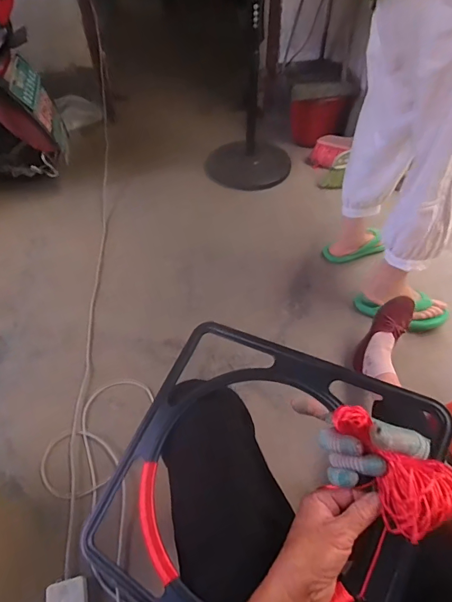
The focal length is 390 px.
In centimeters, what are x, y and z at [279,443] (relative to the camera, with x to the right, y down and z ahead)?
(15.6, 42.5, 114.5)

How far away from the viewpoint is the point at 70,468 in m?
0.97

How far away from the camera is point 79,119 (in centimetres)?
209.5

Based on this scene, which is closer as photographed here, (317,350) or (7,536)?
(7,536)

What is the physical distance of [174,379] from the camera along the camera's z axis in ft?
1.72

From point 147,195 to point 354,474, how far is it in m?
1.77

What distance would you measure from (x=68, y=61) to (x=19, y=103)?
0.73 m

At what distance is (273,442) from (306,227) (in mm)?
823

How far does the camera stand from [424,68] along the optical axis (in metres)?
0.80

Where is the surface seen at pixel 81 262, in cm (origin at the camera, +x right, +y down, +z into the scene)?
(-55.8, -14.3, 150.3)

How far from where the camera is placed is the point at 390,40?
944 mm

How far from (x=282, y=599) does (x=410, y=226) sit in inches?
37.13

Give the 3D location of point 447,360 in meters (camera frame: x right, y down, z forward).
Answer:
(0.654, 0.180, 1.177)

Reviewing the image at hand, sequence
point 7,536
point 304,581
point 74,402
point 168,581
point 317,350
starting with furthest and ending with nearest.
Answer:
1. point 317,350
2. point 74,402
3. point 7,536
4. point 168,581
5. point 304,581

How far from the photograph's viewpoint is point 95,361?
1.18 meters

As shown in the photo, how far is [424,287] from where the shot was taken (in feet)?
4.47

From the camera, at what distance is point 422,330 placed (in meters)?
1.22

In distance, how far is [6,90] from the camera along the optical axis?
4.557 feet

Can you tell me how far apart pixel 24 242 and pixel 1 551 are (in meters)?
1.10

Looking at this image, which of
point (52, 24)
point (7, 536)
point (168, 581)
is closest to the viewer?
point (168, 581)

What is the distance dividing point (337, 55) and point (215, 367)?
1.58 meters

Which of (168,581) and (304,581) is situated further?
(168,581)

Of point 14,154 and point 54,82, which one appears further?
point 54,82
